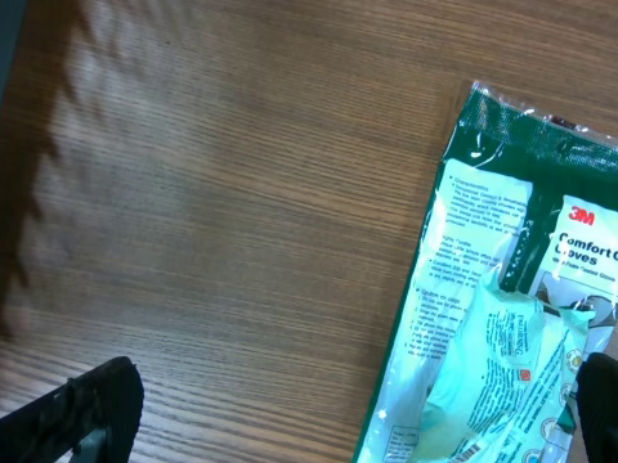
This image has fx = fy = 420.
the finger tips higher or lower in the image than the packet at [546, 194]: lower
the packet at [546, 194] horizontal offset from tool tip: 0.11 m to the right
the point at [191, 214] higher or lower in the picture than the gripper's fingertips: higher
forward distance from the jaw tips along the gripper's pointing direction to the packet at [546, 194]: 0.16 m
